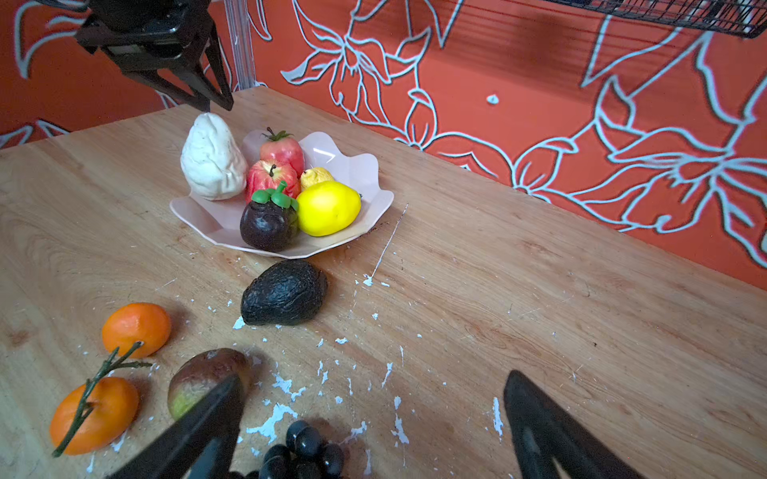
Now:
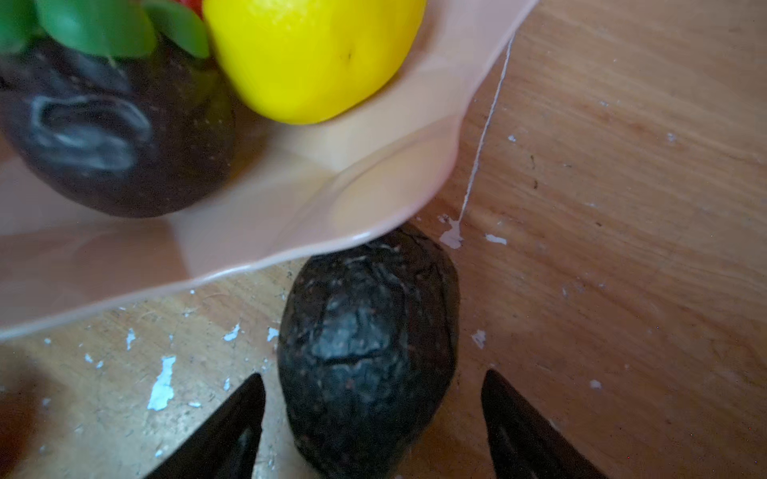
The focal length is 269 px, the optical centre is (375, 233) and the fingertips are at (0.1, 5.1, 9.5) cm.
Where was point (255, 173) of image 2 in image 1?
[296, 247]
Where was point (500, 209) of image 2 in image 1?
[388, 275]
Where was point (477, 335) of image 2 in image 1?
[374, 315]
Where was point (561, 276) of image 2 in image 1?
[409, 299]
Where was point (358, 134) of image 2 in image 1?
[334, 240]
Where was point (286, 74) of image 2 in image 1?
[317, 219]
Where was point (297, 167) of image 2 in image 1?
[309, 247]
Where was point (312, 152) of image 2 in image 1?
[316, 244]
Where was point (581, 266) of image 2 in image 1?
[417, 296]
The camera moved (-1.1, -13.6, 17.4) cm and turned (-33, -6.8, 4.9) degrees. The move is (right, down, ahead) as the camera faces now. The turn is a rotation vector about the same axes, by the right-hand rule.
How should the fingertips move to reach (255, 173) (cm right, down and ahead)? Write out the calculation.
In image 1: (296, 247)
Lens distortion: small, but non-square pixels can throw off triangulation
Estimated depth ≈ 11.6 cm
Right of the camera ≈ -5.2 cm
Down from the camera ≈ -2.4 cm
Offset = (right, down, depth) - fingertips = (-5.2, -2.4, 11.6) - (0.1, 5.1, 9.5) = (-5.3, -7.5, 2.1) cm
If I closed now, would that point be between the fingertips? no
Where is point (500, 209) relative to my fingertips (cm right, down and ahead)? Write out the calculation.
In image 1: (388, 275)
Lens distortion: small, but non-square pixels can throw off triangulation
Estimated depth ≈ 13.4 cm
Right of the camera = (x - centre x) × depth / focal length = (500 - 375) × 13.4 / 269 = 6.2 cm
Down from the camera = (y - centre y) × depth / focal length = (209 - 233) × 13.4 / 269 = -1.2 cm
Offset = (right, down, depth) - fingertips = (6.2, -1.2, 13.4) - (0.1, 5.1, 9.5) = (6.1, -6.3, 3.9) cm
If I closed now, would that point be between the fingertips? no
